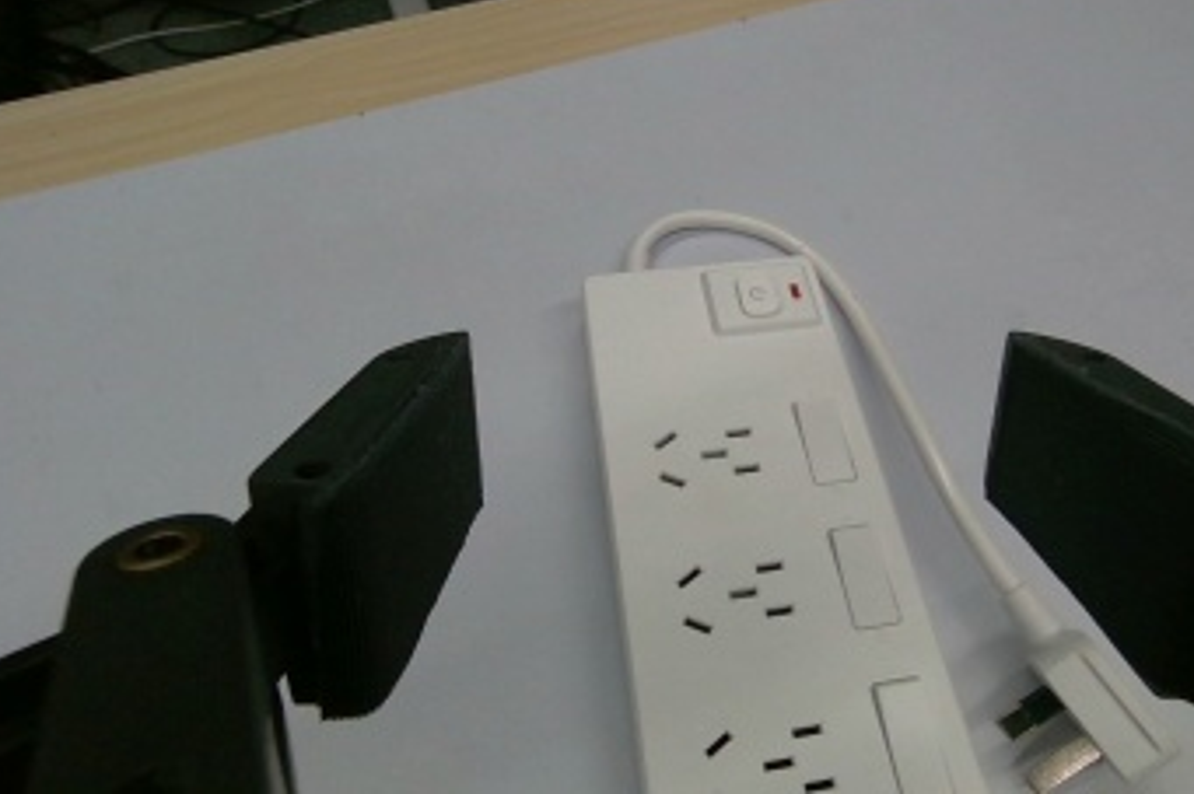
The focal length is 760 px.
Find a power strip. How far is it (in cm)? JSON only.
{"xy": [786, 662], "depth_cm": 20.5}
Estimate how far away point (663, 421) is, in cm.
24.3
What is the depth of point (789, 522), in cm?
22.6
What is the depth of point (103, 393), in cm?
26.6
